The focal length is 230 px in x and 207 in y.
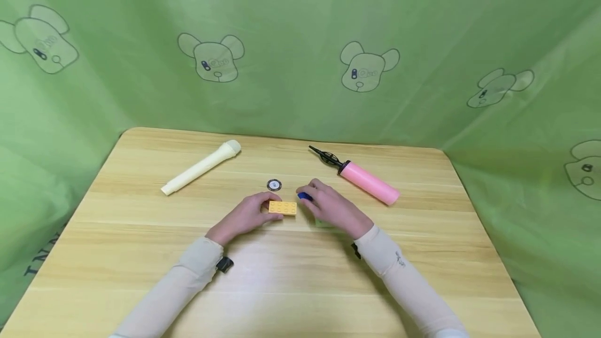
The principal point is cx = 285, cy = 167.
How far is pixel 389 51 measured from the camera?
17.72 inches

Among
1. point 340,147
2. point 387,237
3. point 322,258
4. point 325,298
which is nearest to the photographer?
point 387,237

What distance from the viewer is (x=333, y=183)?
627 millimetres

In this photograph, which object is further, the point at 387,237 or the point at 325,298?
the point at 325,298

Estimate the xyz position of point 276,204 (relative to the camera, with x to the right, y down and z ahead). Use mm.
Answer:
(-22, 96, 527)

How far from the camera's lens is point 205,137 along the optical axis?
0.673 meters

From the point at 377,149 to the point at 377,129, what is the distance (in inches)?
3.12

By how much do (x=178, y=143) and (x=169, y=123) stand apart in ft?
0.217

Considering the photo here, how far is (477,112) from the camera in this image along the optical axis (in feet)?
1.961

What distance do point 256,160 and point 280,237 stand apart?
0.245 meters

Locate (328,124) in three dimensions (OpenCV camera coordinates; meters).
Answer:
(0.121, -0.136, 0.649)

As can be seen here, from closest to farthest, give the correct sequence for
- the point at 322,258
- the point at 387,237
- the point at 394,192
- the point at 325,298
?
the point at 387,237, the point at 325,298, the point at 322,258, the point at 394,192

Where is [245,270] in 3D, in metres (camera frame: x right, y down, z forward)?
(-0.087, 0.242, 0.479)

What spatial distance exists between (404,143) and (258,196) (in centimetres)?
52.4

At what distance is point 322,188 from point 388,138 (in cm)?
36.8

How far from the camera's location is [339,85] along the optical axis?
525 millimetres

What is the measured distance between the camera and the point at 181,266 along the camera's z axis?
39.0 centimetres

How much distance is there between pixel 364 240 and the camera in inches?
16.02

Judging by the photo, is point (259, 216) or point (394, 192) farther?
point (394, 192)

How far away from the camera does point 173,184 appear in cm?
55.2

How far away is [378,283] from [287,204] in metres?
0.268

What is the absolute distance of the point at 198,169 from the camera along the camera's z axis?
0.585 m

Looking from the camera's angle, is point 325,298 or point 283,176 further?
point 283,176
